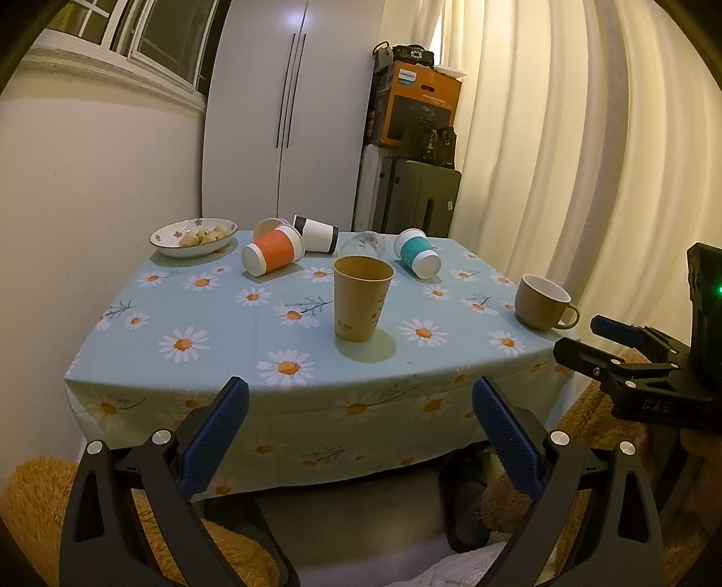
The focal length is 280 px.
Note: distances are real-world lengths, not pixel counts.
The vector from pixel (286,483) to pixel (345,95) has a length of 1893 millimetres.
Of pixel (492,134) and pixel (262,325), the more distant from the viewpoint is pixel (492,134).
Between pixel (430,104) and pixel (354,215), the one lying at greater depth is pixel (354,215).
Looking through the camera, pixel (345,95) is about 1403 millimetres away.
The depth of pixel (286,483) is 357 millimetres.
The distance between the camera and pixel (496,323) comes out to 421 millimetres.
